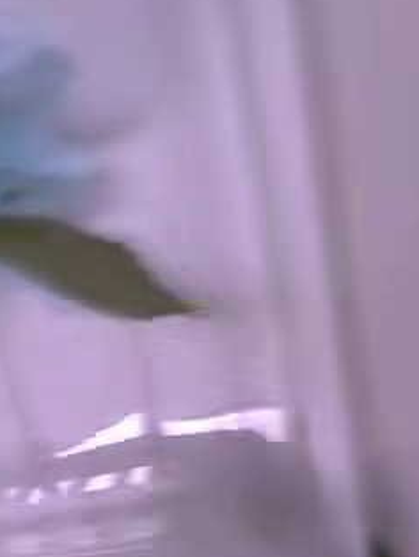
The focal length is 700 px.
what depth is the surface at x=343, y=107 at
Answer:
10.1 inches
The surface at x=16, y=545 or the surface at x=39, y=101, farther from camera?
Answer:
The surface at x=16, y=545
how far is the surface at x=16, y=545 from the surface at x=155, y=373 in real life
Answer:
4.0 inches
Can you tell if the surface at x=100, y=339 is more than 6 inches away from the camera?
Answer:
Yes
